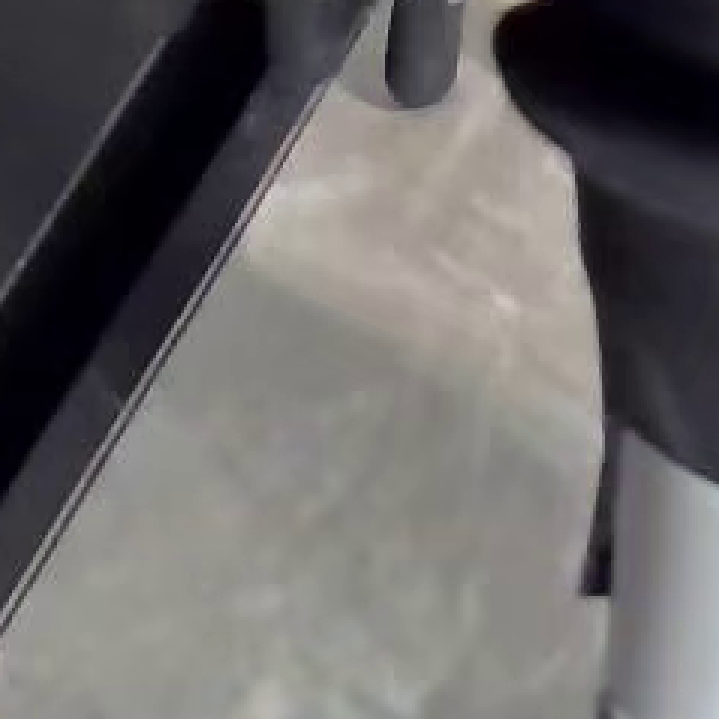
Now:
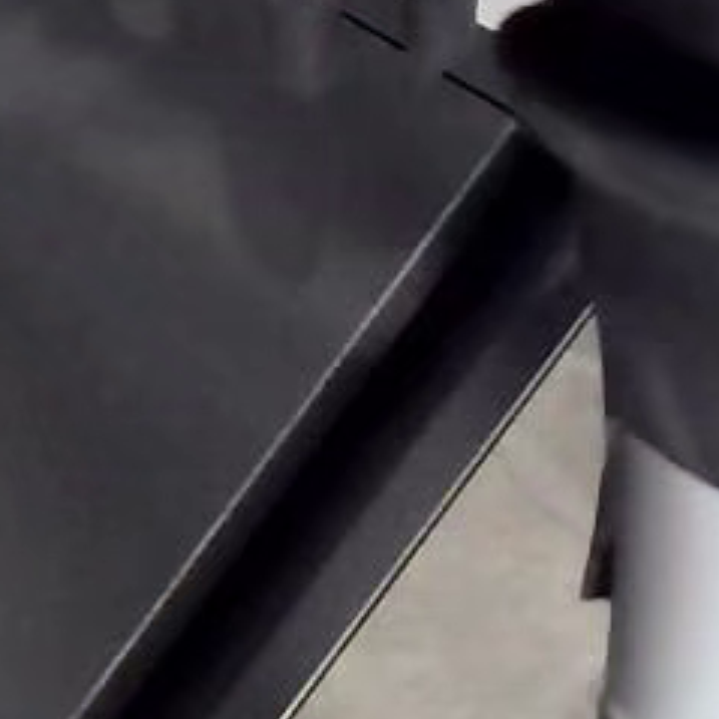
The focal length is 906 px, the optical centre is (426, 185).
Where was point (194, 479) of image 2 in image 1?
out of view
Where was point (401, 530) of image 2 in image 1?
[115, 407]
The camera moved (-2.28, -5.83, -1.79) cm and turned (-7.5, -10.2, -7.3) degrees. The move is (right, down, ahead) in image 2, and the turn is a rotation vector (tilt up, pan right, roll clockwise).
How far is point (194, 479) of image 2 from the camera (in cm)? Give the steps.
Same point in image 1: out of view, so can't triangulate
Estimated depth ≈ 21.3 cm
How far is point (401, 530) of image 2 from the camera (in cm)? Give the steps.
Same point in image 1: (115, 407)
Lens distortion: small
Corrected for the turn = (115, 407) rotated by (7.5, 10.2, 7.3) degrees = (274, 249)
Parallax in y = 249 − 530 = -281 px
Pixels from centre = 249 − 185 = 64 px
Depth = (focal length × move down − pixels from centre × move ahead) / parallax = (906 × (-5.83) − 64 × (-1.79)) / (-281) = (-5281.98 − (-114.56)) / (-281) = -5167.42 / (-281) = 18.4 cm
